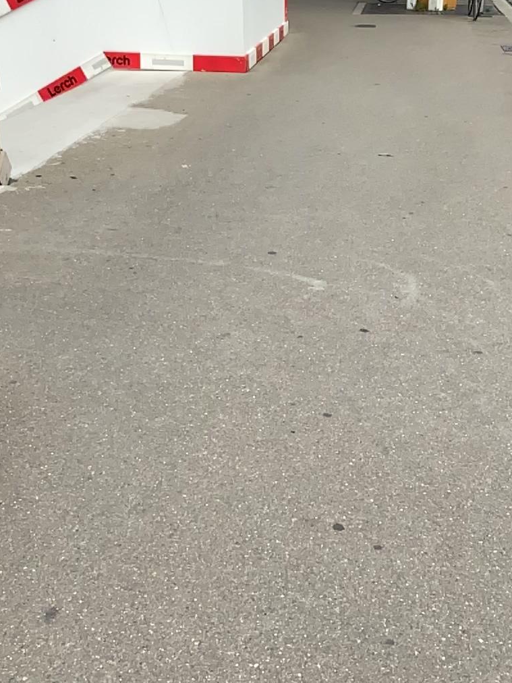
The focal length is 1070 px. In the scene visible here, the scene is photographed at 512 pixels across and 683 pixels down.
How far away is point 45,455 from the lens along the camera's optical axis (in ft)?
9.60

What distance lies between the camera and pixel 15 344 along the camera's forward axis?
369cm

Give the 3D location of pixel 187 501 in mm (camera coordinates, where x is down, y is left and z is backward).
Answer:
(404, 174, -2705)

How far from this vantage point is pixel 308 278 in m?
4.37

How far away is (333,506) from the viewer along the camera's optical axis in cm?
268

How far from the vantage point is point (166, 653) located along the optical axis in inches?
84.4

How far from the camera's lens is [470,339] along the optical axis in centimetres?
376

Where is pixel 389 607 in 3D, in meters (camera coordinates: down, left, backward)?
(0.57, -0.29, -2.29)

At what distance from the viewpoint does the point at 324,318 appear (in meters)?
3.94

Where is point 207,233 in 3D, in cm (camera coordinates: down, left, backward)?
(-50, 22, -495)

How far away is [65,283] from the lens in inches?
170

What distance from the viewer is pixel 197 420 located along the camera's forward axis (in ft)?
10.3
